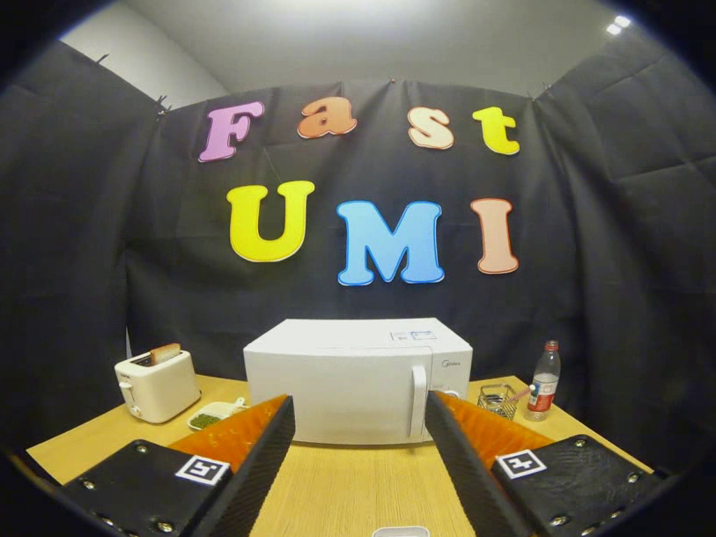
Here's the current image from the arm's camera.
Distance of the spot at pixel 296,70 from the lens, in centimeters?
Around 167.9 cm.
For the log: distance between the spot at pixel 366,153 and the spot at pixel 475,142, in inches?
~16.7 in
